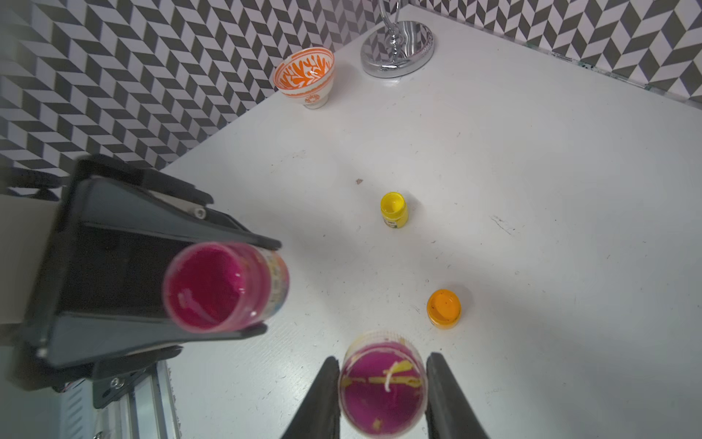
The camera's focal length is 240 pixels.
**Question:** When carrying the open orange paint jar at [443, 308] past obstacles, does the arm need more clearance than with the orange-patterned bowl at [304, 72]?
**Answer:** no

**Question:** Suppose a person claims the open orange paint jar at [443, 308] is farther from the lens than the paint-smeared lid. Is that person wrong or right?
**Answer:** right

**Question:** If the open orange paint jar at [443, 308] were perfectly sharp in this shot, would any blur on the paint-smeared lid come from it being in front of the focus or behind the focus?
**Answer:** in front of the focus

